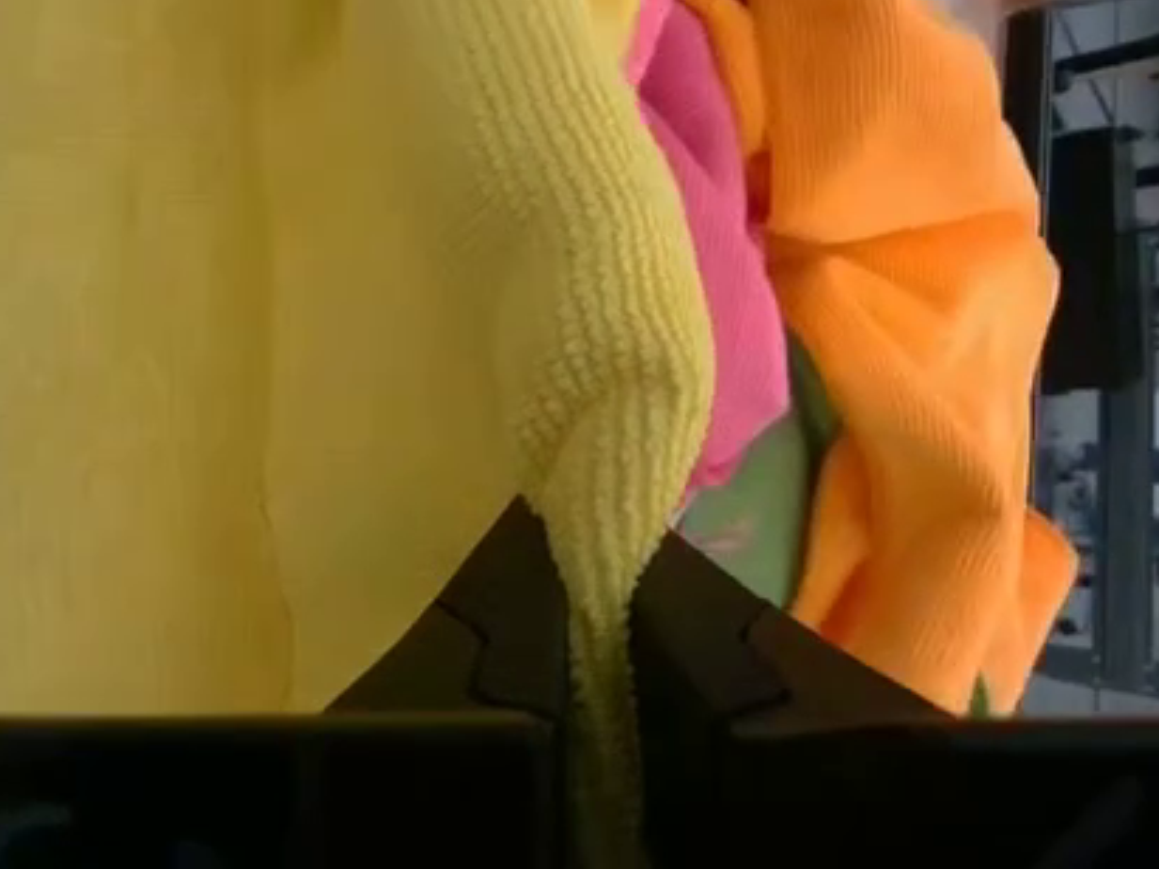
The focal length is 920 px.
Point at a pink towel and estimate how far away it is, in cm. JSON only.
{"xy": [689, 117], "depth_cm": 21.6}
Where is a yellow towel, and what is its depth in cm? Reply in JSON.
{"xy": [150, 252], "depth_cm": 14.9}
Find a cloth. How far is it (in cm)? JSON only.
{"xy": [909, 260], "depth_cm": 28.3}
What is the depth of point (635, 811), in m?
0.079
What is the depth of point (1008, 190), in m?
0.268
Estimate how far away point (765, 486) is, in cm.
25.7
